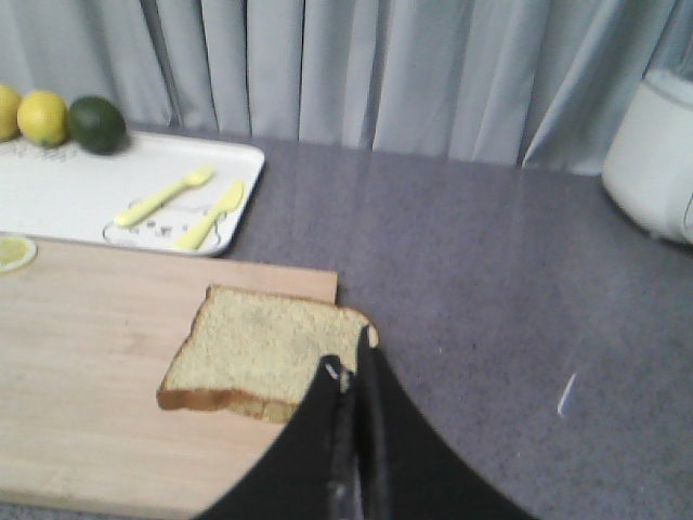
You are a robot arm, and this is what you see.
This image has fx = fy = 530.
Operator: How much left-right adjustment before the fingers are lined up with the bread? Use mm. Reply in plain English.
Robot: The lateral offset of the bread from the gripper fingertips is 70 mm to the left.
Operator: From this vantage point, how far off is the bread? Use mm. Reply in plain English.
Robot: Measured from the camera, the bread is 375 mm away.
